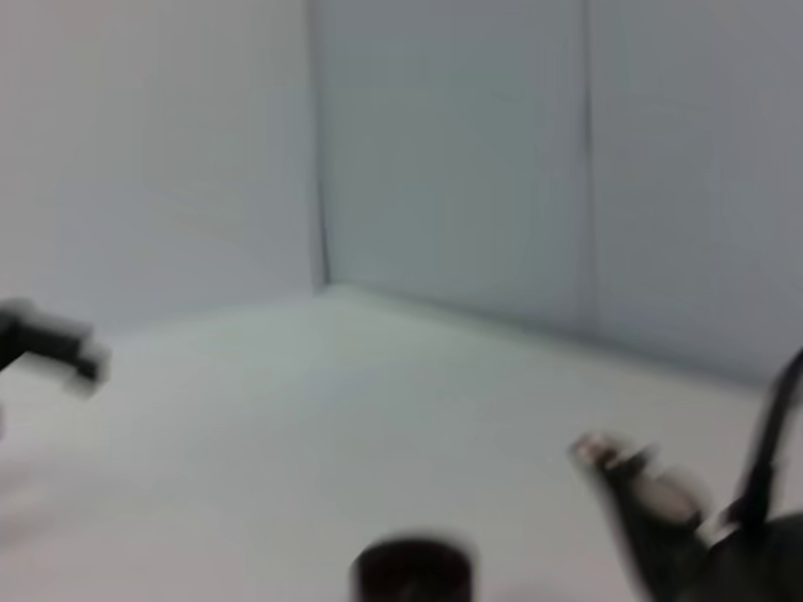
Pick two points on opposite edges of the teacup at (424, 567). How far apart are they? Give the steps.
True span ≈ 4.9 cm
Endpoints: (352, 567), (473, 567)
Span in pixels = 473 − 352 = 121 px
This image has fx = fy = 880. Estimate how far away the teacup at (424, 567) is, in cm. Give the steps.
Depth = focal length × true span / span in pixels = 880 × 4.9 / 121 = 35.6 cm
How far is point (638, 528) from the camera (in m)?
0.28
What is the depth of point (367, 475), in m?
0.53
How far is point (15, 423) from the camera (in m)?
0.68
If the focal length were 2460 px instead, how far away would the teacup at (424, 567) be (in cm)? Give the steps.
Depth = focal length × true span / span in pixels = 2460 × 4.9 / 121 = 99.6 cm
